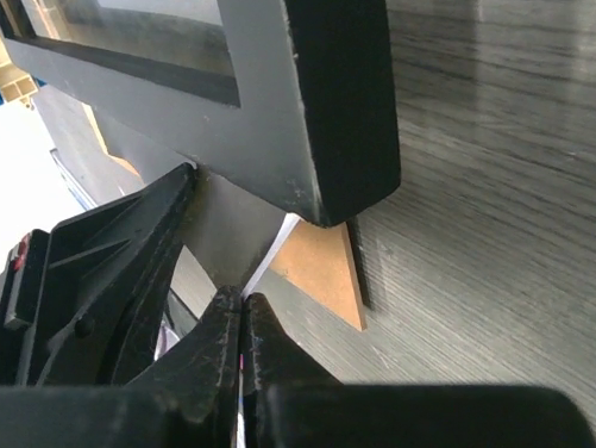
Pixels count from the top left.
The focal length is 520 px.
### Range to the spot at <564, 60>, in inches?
Roughly 3in

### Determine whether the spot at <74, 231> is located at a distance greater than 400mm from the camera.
No

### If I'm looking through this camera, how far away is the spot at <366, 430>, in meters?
Roughly 0.03m

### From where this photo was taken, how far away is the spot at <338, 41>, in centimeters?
Roughly 9cm

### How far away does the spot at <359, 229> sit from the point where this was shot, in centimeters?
Roughly 16cm

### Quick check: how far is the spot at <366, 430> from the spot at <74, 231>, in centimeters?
Roughly 23cm

